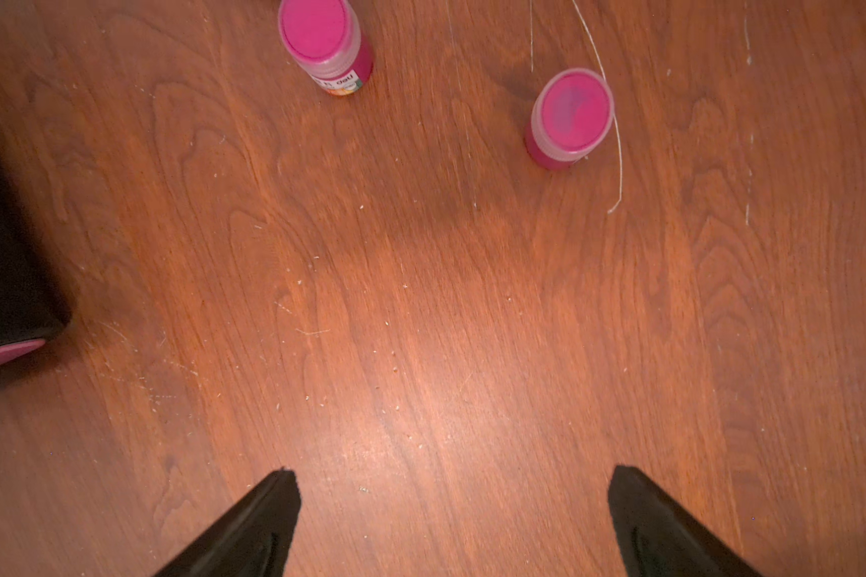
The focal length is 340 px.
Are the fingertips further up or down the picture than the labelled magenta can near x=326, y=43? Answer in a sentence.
The fingertips are further down in the picture.
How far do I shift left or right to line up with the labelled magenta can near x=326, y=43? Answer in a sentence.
The left/right gap between the gripper fingers and the labelled magenta can near x=326, y=43 measures 6.1 centimeters left.
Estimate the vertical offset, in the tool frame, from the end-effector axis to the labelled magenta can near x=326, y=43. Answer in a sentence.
The end-effector-frame vertical offset from the gripper line to the labelled magenta can near x=326, y=43 comes out to 11.5 centimeters up.
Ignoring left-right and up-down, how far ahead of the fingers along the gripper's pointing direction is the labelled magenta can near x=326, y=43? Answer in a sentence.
The remaining forward travel before the fingers are even with the labelled magenta can near x=326, y=43 is 11.7 centimeters.
